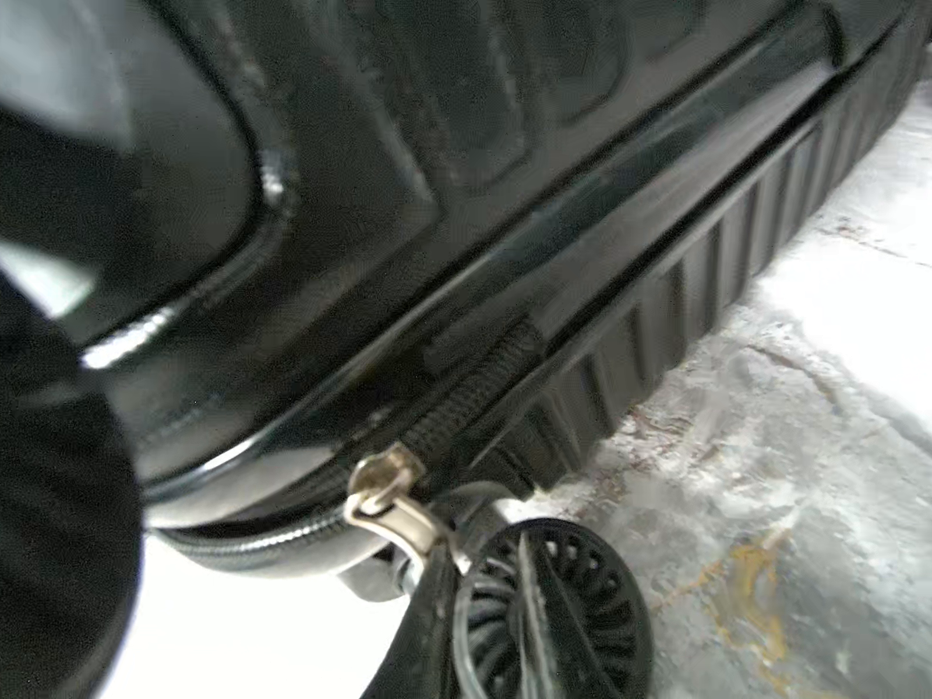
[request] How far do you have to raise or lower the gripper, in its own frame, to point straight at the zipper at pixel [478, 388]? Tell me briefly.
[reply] Approximately 4.0 centimeters up.
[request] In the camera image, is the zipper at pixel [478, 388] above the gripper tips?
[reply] Yes.
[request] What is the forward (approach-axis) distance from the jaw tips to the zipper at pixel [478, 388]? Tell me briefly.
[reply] Still 1.3 centimeters.
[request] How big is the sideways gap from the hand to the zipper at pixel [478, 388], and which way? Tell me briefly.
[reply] Roughly 0.4 centimeters left.
